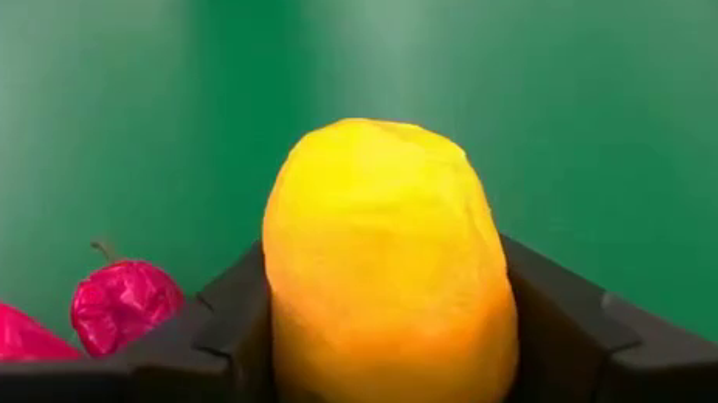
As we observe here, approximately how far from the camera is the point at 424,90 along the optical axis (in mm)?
162

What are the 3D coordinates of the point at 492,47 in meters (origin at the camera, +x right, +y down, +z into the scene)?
(0.046, -0.053, 0.174)

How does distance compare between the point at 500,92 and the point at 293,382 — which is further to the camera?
the point at 500,92

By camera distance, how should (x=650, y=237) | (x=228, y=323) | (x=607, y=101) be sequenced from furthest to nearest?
(x=607, y=101), (x=650, y=237), (x=228, y=323)

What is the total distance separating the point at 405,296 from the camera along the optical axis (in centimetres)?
7.7

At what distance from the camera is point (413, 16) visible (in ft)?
0.609

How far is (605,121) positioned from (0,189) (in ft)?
0.596

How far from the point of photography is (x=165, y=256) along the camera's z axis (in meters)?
0.130

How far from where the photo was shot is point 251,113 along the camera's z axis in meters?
0.160

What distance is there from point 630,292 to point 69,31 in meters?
0.209

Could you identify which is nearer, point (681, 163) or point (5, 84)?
point (681, 163)

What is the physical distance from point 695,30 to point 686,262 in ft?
0.313

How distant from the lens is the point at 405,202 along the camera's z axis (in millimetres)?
82

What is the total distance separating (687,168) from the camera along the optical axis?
142 mm

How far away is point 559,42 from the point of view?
6.86 inches

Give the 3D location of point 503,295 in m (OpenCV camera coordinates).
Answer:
(0.023, 0.015, 0.082)

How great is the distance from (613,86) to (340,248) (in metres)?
0.123

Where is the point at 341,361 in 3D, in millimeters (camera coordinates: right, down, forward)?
(-3, 24, 76)

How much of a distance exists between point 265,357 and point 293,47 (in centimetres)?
12.8

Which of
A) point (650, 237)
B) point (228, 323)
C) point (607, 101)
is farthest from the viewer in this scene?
point (607, 101)

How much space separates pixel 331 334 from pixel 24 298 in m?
0.094

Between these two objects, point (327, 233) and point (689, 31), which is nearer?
point (327, 233)

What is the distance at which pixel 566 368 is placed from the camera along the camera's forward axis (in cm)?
7.2
